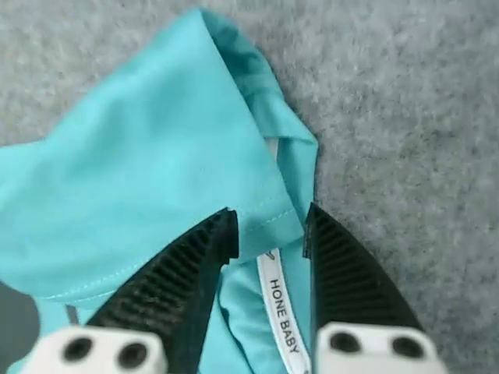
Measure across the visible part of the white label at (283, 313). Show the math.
True size: about 1.0 cm
Endpoints: (268, 318), (292, 311)
Size in pixels = sqrt((292 - 268)^2 + (318 - 311)^2) = 25 px
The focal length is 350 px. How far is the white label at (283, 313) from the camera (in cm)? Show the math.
Depth = focal length * true size / size in pixels = 350 * 1.0 / 25 = 14.0 cm
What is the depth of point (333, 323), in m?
0.082
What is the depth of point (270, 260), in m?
0.141
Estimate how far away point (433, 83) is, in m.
0.135
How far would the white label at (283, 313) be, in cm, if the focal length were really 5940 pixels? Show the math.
Depth = focal length * true size / size in pixels = 5940 * 1.0 / 25 = 237.6 cm
